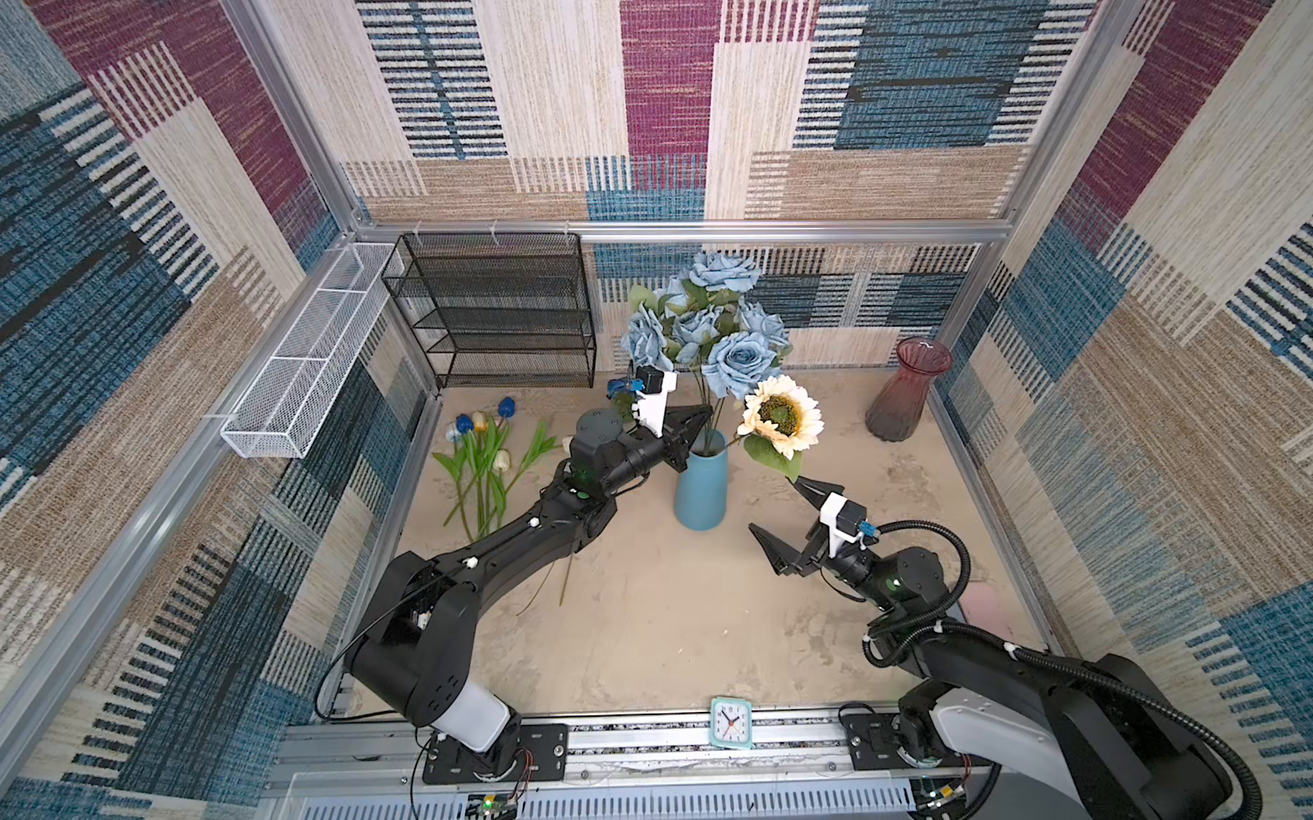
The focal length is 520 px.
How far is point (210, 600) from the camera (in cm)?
64.7
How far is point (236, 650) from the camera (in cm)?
68.5
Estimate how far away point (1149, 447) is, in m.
0.71
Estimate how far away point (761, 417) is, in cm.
61.3
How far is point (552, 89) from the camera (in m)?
0.79
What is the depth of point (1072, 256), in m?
0.85
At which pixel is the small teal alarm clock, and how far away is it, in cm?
(730, 719), 75.7 cm
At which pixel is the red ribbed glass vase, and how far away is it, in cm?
(895, 415), 106.9 cm
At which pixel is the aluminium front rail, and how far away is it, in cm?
(793, 770), 73.7 cm
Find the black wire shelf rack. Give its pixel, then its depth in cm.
(485, 310), 112.1 cm
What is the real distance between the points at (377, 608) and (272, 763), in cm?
51.4
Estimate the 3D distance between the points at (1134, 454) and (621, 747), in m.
0.85
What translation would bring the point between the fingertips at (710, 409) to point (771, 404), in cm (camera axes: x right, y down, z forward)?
5.8, -0.2, -15.6
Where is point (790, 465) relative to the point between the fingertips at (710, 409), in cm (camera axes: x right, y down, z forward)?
8.5, 7.2, -14.2
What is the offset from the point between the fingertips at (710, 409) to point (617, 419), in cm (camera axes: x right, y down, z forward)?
-12.7, 1.6, -13.4
